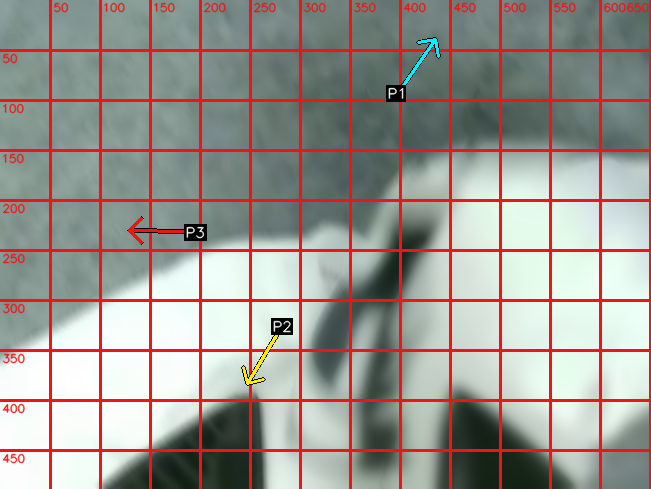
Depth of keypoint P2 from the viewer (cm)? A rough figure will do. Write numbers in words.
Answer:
Thirty centimetres
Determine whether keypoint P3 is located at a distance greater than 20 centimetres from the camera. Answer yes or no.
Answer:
Yes
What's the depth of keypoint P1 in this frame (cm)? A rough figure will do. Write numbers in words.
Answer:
Thirty-three centimetres
